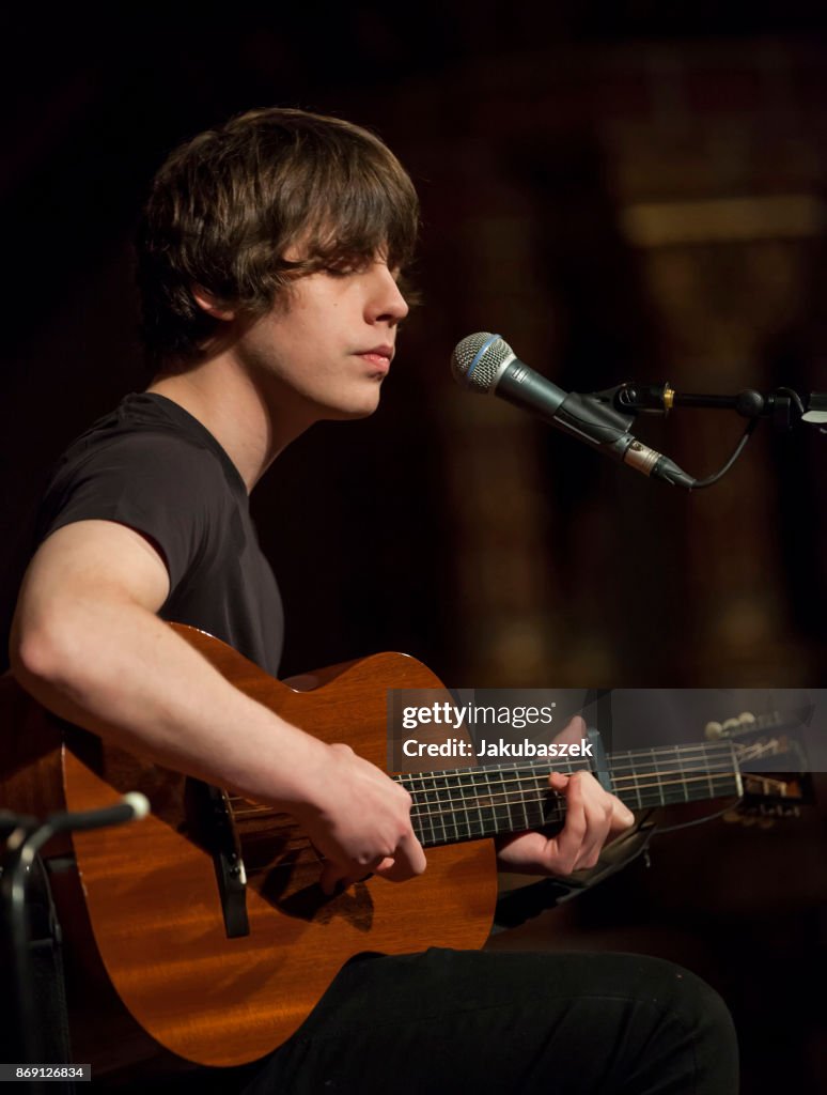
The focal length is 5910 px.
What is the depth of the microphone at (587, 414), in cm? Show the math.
Edge pixels: (452, 358), (694, 479)
Physical size across the line of sight ≈ 20.6 cm
Apparent size = sqrt((694 - 452)^2 + (479 - 358)^2) = 271 px
Distance = focal length * physical size / apparent size = 5910 * 20.6 / 271 = 449.2 cm
